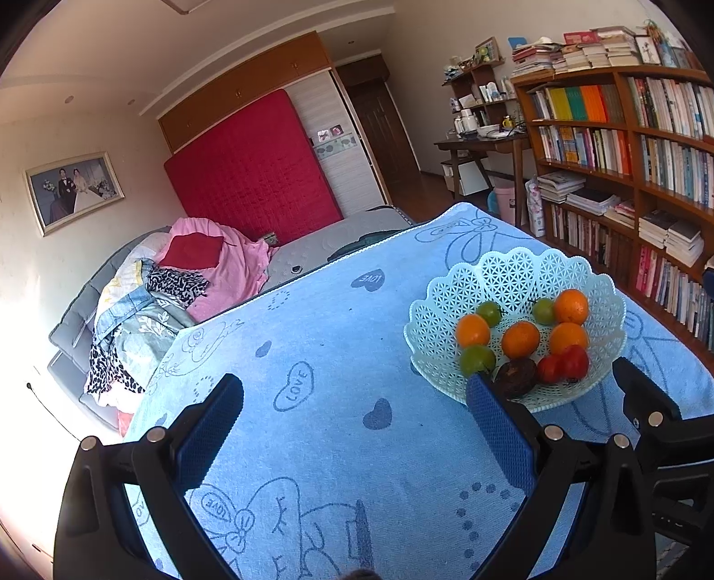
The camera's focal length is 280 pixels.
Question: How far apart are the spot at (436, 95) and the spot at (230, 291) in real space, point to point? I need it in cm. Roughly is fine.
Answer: ~328 cm

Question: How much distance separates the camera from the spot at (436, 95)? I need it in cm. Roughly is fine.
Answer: ~279 cm

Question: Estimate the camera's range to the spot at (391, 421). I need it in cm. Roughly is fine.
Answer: ~24 cm

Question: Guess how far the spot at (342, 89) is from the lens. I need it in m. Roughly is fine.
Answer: ~2.78 m

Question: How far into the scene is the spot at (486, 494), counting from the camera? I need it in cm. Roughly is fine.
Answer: ~15 cm

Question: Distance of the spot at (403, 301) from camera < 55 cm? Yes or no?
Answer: yes

